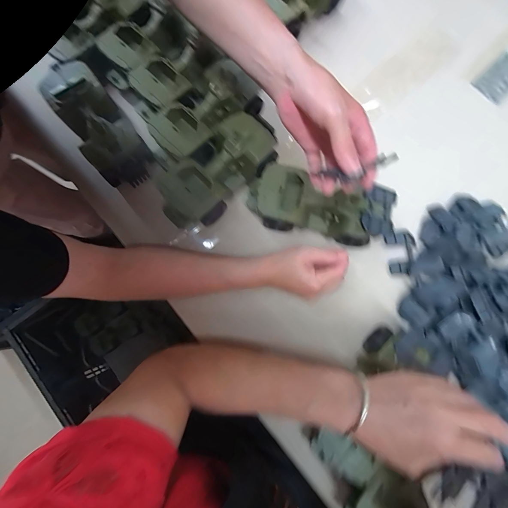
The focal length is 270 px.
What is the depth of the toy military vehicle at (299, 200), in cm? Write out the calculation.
Edge pixels: (245, 202), (367, 233)
Real span ≈ 18.2 cm
Apparent span = √((367 - 245)² + (233 - 202)²) = 126 px
Depth = focal length × real span / apparent span = 270 × 18.2 / 126 = 39.0 cm
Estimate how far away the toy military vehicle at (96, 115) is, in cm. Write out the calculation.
Edge pixels: (55, 63), (139, 184)
Real span ≈ 22.5 cm
Apparent span = √((139 - 55)² + (184 - 63)²) = 147 px
Depth = focal length × real span / apparent span = 270 × 22.5 / 147 = 41.3 cm
